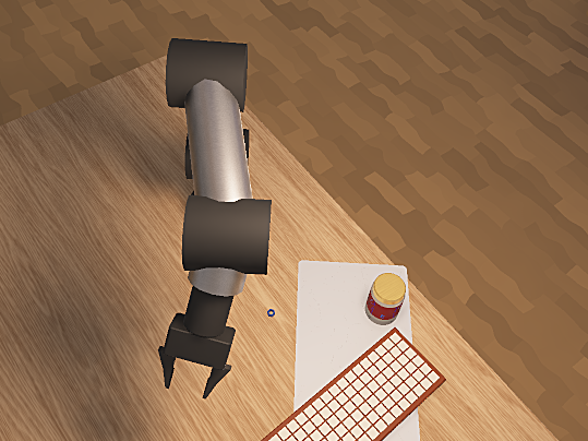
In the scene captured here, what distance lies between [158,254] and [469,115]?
4.884ft

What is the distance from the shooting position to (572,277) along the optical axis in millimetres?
2076

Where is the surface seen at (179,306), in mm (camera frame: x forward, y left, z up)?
(1278, 213, -159)

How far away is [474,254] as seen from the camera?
210.1 cm

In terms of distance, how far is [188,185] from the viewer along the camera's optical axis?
1.433m

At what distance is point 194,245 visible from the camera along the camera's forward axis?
84.6 cm

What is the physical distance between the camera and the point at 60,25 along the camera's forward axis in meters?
2.555

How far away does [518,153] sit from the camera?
2.345 m

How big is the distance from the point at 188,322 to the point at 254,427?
33.8 cm

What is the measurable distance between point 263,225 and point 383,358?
49.0 cm

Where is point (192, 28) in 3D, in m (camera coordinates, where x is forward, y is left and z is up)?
(2.593, 0.391, 0.737)

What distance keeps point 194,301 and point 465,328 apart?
124.7 cm

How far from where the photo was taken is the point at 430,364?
1229mm

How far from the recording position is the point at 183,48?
0.939 m
